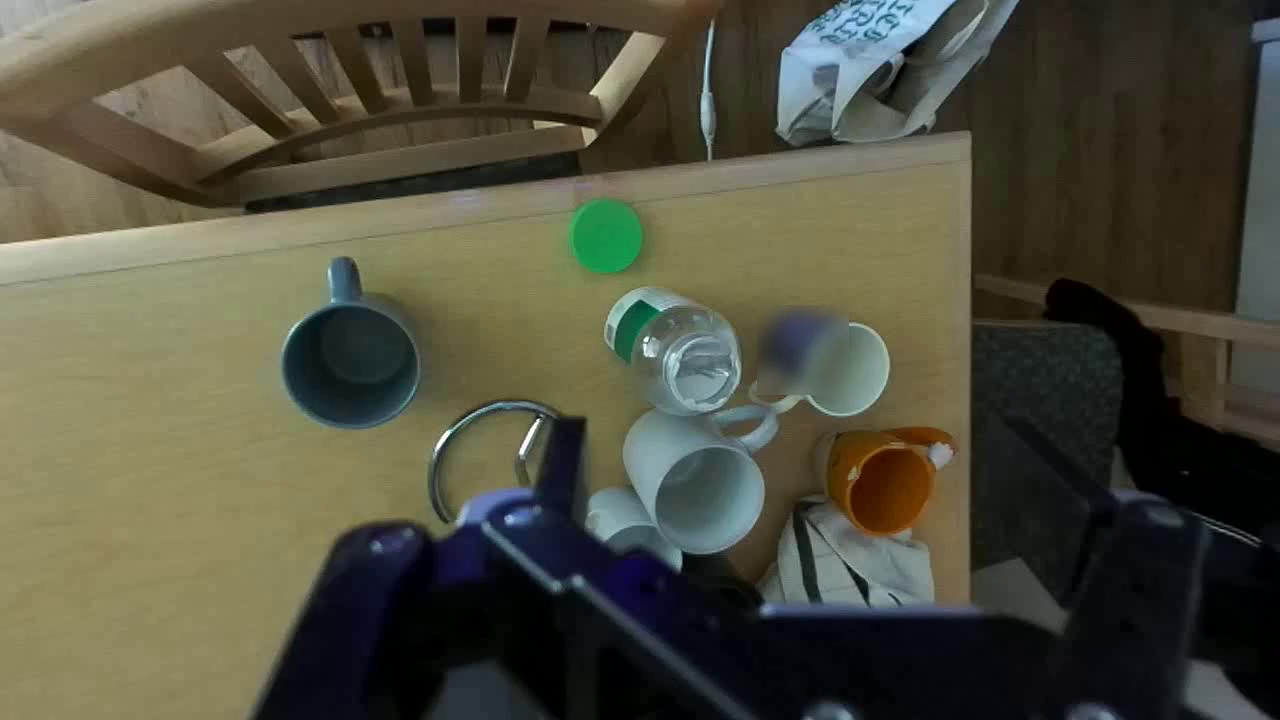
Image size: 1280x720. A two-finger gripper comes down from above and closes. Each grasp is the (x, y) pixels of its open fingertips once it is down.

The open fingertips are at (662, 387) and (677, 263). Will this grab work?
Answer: No

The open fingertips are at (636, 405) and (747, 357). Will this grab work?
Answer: Yes

